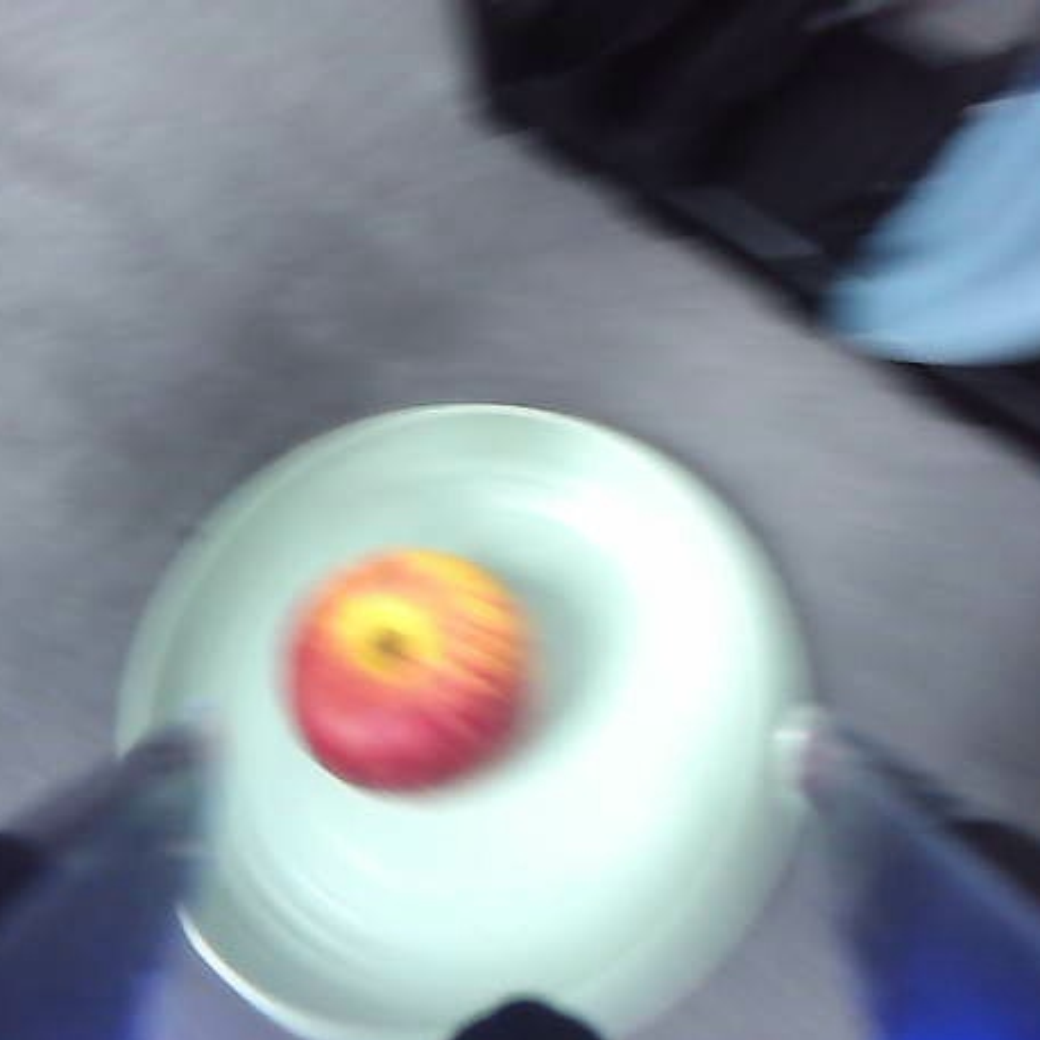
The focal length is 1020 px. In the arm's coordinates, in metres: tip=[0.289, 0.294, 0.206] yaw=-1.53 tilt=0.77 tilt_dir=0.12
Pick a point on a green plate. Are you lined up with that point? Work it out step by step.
Green plate: pixel (590, 873)
Where the gripper would land if lowered straight down: (549, 871)
Error right in the image: about 0.012 m
Error up in the image: about 0.000 m
Image right, in the arm's axes = (cos(yaw), sin(yaw)) = (cos(-1.53), sin(-1.53)) = (0.041, -0.999)
Image up, in the arm's axes = (-sin(yaw), cos(yaw)) = (0.999, 0.041)
Move = error right * image right + error up * image up = 0.012 * (0.041, -0.999) + 0.000 * (0.999, 0.041) = (0.000, -0.012) m
Target = tip + move = (0.289, 0.294) + (0.000, -0.012) = (0.289, 0.282) m
Distance to move = sqrt(0.000^2 + (-0.012)^2) = 0.012 m
Lined up (within 0.02 m)? 0.012 < 0.02, so yes
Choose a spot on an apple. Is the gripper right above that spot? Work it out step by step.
Apple: pixel (408, 646)
Where the gripper would land if lowered straight down: (549, 871)
Error right in the image: about -0.033 m
Error up in the image: about 0.048 m
Image right, in the arm's axes = (cos(yaw), sin(yaw)) = (cos(-1.53), sin(-1.53)) = (0.041, -0.999)
Image up, in the arm's axes = (-sin(yaw), cos(yaw)) = (0.999, 0.041)
Move = error right * image right + error up * image up = -0.033 * (0.041, -0.999) + 0.048 * (0.999, 0.041) = (0.047, 0.035) m
Target = tip + move = (0.289, 0.294) + (0.047, 0.035) = (0.336, 0.329) m
Distance to move = sqrt(0.047^2 + 0.035^2) = 0.059 m
Lined up (within 0.02 m)? 0.059 >= 0.02, so no
